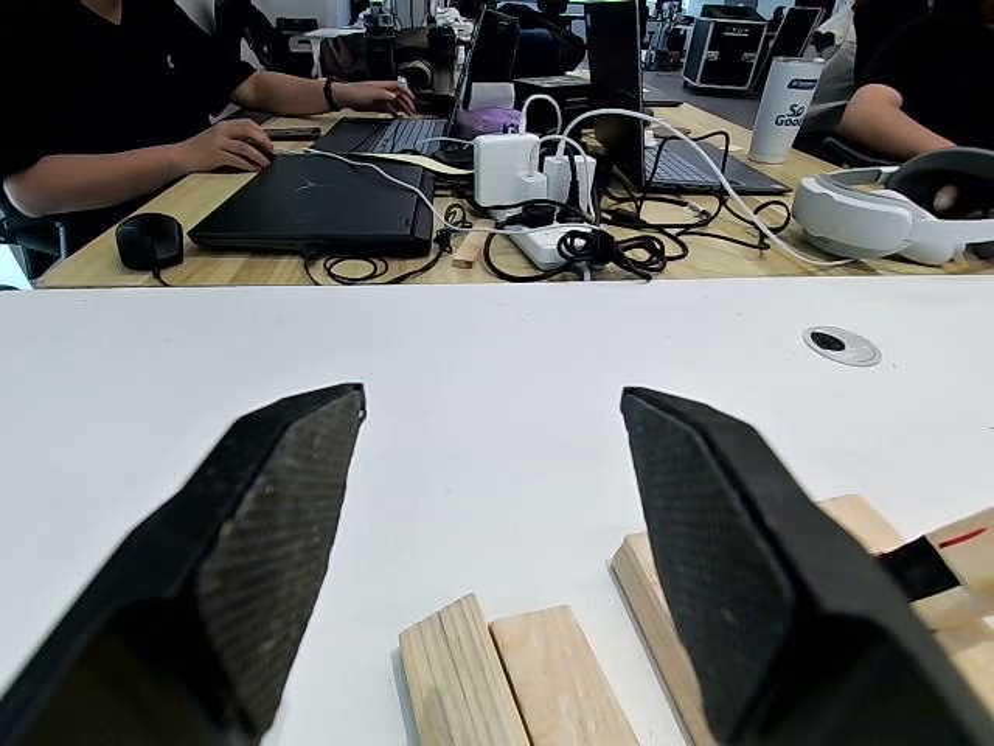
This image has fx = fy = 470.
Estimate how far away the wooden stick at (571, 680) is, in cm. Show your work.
Actual size ≈ 3.4 cm
Opposite edges: (518, 701), (601, 670)
Size in the image = √((601 - 518)² + (701 - 670)²) = 89 px
Distance from the camera = focal length × actual size / size in the image = 470 × 3.4 / 89 = 18.0 cm
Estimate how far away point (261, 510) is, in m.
0.061
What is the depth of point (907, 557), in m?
0.196
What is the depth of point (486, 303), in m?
0.457
